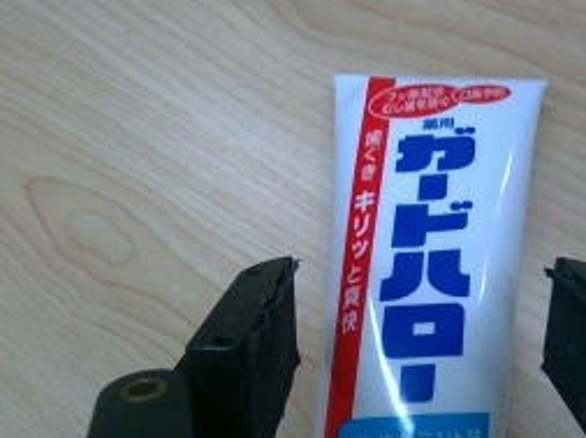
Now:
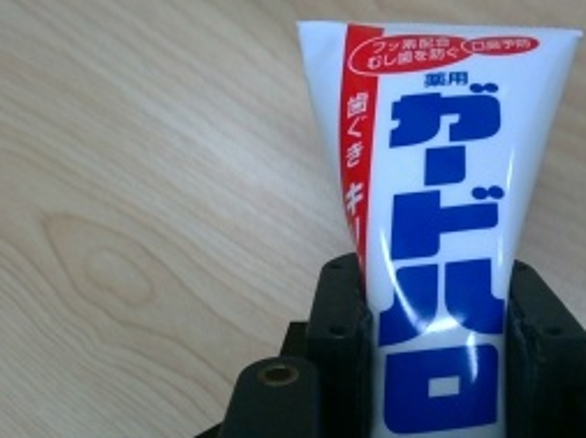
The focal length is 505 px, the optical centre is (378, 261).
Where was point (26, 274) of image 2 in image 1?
[9, 236]
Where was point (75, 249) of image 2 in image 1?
[57, 211]
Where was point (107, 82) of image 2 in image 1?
[90, 49]
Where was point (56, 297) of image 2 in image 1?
[39, 258]
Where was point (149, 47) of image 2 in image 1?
[132, 15]
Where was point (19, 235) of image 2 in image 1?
[2, 198]
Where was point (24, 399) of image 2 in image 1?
[6, 357]
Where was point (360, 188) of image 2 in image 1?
moved
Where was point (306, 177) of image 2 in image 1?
[286, 139]
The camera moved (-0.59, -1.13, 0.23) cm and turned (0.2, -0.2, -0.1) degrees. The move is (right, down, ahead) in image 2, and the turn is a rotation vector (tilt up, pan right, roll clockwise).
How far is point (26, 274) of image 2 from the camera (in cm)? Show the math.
Same point in image 1: (9, 236)
Lens distortion: small
Without the rotation = (9, 236) rotated by (-0.2, 0.2, 0.1) degrees = (12, 237)
Disparity in y = 237 - 274 = -37 px
Pixels from centre = 237 - 261 = -24 px
Depth = (focal length * move down - pixels from centre * move ahead) / disparity = (505 * (-1.13) - (-24) * 0.23) / (-37) = (-570.65 - (-5.52)) / (-37) = -565.13 / (-37) = 15.3 cm
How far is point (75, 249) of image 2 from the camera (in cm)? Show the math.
Same point in image 1: (57, 211)
Lens distortion: small
Without the rotation = (57, 211) rotated by (-0.2, 0.2, 0.1) degrees = (60, 212)
Disparity in y = 212 - 249 = -37 px
Pixels from centre = 212 - 261 = -49 px
Depth = (focal length * move down - pixels from centre * move ahead) / disparity = (505 * (-1.13) - (-49) * 0.23) / (-37) = (-570.65 - (-11.27)) / (-37) = -559.38 / (-37) = 15.1 cm
